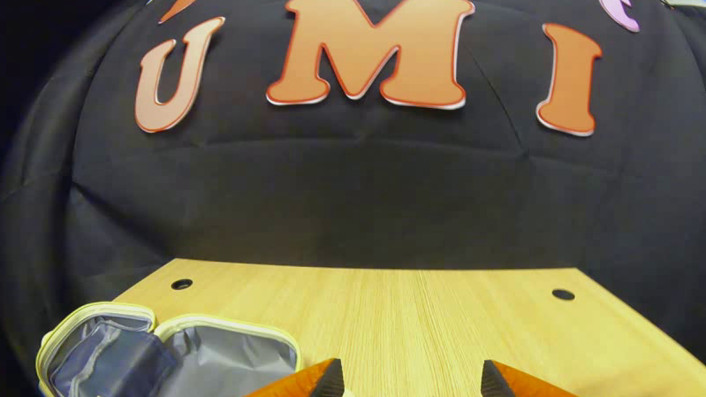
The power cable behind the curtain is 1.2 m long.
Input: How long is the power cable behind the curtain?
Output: The power cable is 1.2 m long.
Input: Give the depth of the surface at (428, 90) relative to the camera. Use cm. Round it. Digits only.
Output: 49
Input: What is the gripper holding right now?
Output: Nothing, it's empty.
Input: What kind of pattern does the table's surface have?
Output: The table's surface has a wood-grain pattern.
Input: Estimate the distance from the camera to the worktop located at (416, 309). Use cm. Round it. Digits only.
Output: 47
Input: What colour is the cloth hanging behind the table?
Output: The cloth behind the table is black.
